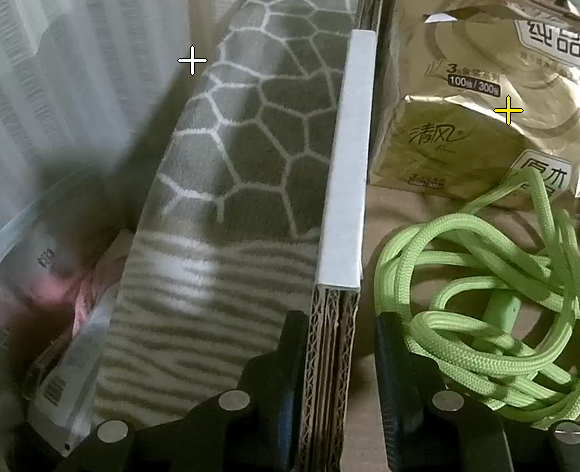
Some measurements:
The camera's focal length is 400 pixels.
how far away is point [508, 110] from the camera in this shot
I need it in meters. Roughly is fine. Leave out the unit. 0.12
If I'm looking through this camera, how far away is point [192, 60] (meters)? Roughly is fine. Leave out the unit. 0.36
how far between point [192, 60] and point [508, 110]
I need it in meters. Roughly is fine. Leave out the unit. 0.33
